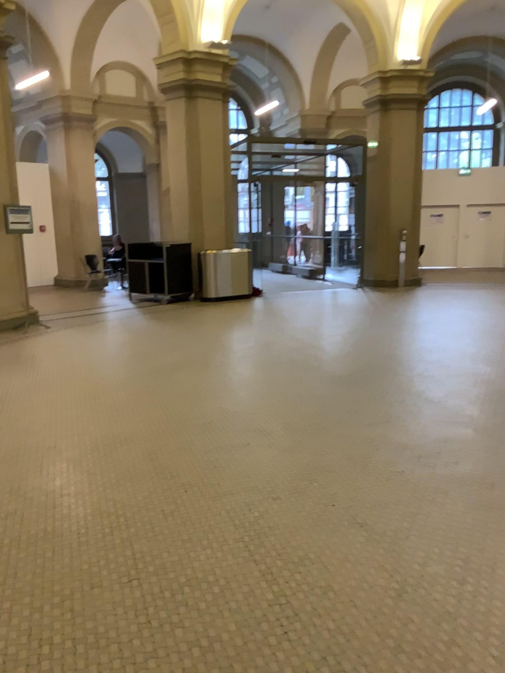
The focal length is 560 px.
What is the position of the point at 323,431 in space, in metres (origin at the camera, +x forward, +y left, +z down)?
(4.05, -0.51, 0.70)

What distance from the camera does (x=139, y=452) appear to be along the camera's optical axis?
3713 millimetres

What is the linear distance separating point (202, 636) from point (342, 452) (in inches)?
72.0

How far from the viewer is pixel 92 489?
3193mm

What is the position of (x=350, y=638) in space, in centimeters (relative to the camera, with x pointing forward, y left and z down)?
(203, -35, 111)

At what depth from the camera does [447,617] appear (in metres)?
2.13

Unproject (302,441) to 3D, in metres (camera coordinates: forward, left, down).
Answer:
(3.87, -0.34, 0.74)

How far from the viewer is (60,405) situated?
15.3 feet

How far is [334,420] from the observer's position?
4.25 m

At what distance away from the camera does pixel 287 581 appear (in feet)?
7.72

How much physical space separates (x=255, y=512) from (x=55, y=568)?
100 centimetres

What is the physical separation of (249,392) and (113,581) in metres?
2.72

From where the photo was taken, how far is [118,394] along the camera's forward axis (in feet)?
16.2

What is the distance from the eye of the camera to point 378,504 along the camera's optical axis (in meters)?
2.97

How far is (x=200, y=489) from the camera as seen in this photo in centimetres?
319

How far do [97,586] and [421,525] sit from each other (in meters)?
1.55

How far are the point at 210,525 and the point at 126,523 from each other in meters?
0.43
